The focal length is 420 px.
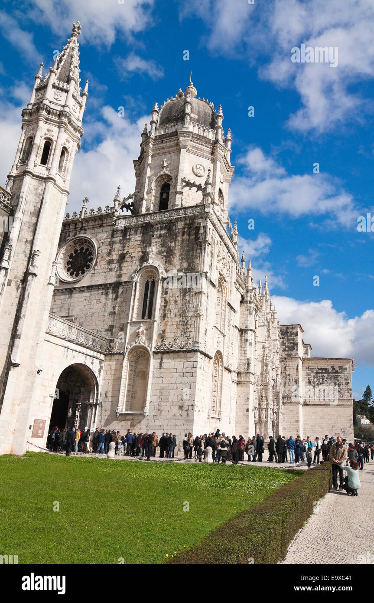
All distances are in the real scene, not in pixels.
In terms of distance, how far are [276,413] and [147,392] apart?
24.5 metres

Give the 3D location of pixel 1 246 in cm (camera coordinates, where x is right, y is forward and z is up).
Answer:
(-867, 1969, 258)

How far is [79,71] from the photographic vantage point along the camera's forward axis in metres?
24.1

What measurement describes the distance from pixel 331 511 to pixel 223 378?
18.0m

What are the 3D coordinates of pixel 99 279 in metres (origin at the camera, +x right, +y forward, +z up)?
(-5.75, 27.52, 1.43)

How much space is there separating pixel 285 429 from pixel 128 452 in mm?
31589

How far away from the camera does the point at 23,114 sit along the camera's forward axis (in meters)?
22.4

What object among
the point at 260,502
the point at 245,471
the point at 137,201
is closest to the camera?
the point at 260,502

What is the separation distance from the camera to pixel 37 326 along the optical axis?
18922mm

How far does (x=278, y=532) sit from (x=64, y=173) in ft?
67.0

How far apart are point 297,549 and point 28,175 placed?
1960 cm

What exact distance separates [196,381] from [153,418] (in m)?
3.19

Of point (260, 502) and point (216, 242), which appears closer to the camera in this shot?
point (260, 502)

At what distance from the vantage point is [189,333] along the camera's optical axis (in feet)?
77.3

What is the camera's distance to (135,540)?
6379 mm

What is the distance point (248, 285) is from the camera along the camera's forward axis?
36.2 m

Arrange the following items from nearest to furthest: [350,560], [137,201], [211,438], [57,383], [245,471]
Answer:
[350,560]
[245,471]
[211,438]
[57,383]
[137,201]

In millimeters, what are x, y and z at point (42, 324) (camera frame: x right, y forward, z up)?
(-6522, 18969, -1045)

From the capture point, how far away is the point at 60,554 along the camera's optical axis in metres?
5.61

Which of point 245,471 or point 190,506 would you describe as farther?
point 245,471

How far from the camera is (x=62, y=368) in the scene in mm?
21234

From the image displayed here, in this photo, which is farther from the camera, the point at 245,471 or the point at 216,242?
the point at 216,242
